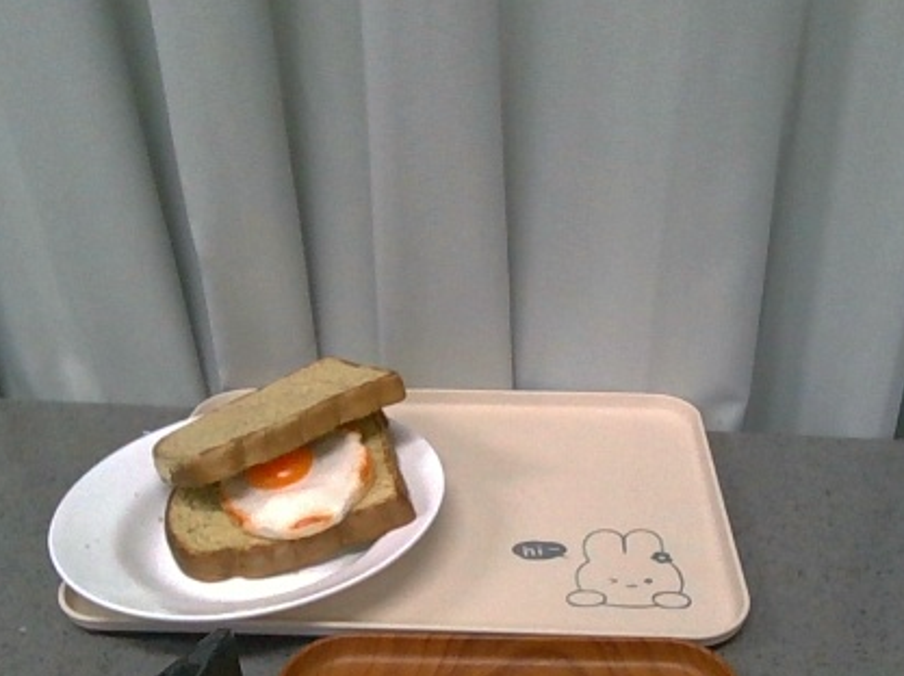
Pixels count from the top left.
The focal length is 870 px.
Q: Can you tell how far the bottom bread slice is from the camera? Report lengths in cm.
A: 47.5 centimeters
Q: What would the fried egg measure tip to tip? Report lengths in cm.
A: 8.2 centimeters
